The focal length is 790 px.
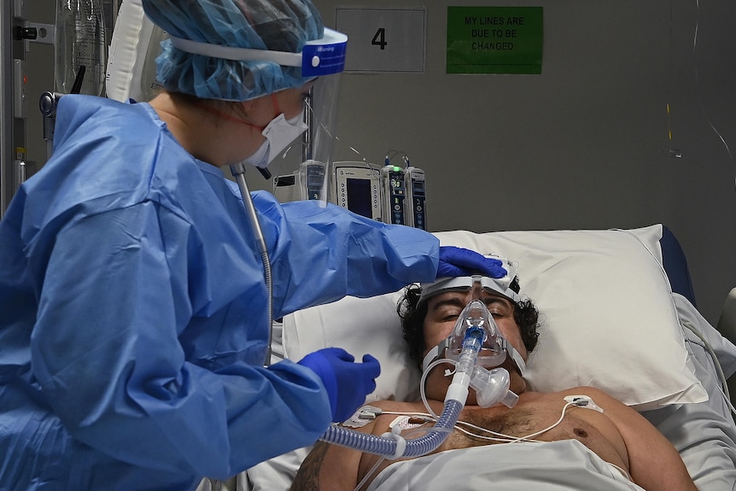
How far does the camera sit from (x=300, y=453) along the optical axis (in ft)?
6.55

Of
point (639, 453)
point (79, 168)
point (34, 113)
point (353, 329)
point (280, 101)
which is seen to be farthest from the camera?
point (34, 113)

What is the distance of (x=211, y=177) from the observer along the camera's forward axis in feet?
4.45

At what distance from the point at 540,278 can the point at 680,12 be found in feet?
4.50

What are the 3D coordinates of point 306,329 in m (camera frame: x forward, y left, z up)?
(2.21, 0.17, -0.23)

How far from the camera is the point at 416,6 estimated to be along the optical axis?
3.03 meters

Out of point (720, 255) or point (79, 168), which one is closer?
point (79, 168)

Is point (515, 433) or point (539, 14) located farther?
point (539, 14)

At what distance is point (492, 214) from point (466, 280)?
1153mm

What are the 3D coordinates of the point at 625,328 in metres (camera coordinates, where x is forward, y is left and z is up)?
(2.16, -0.70, -0.23)

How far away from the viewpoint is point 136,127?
1.17 m

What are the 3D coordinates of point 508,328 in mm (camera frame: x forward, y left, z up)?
(2055, -366, -216)

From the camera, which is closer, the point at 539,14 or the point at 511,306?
the point at 511,306

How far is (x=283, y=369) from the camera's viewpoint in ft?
3.81

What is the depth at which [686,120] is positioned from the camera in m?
3.08

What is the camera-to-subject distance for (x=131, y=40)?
1.55m

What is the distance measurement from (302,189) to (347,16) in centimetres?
114

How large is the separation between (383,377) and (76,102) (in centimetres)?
118

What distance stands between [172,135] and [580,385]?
1.37 metres

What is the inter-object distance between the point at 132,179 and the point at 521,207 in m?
2.25

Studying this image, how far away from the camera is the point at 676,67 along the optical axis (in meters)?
3.06

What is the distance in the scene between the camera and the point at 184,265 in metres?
1.12

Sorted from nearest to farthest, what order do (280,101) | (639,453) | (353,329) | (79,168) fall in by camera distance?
(79,168) < (280,101) < (639,453) < (353,329)
